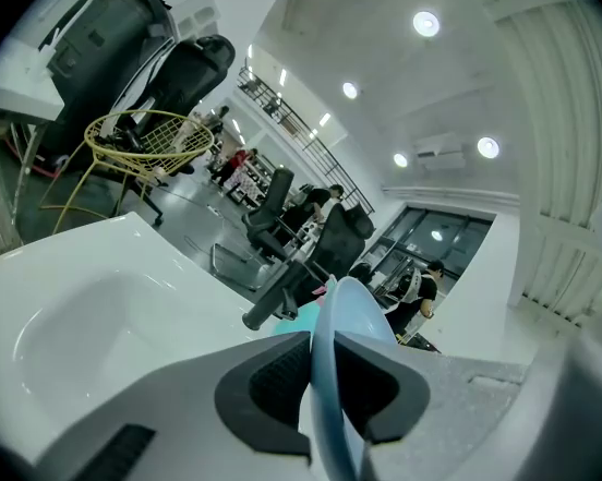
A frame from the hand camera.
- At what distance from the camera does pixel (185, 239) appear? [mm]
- About 1322 mm
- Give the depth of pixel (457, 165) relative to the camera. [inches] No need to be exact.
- About 128 in
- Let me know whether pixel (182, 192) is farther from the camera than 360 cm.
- No
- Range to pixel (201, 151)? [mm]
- About 549 mm
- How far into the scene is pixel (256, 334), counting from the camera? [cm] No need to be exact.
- About 33 cm
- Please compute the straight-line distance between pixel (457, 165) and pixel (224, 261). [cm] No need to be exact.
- About 581 cm
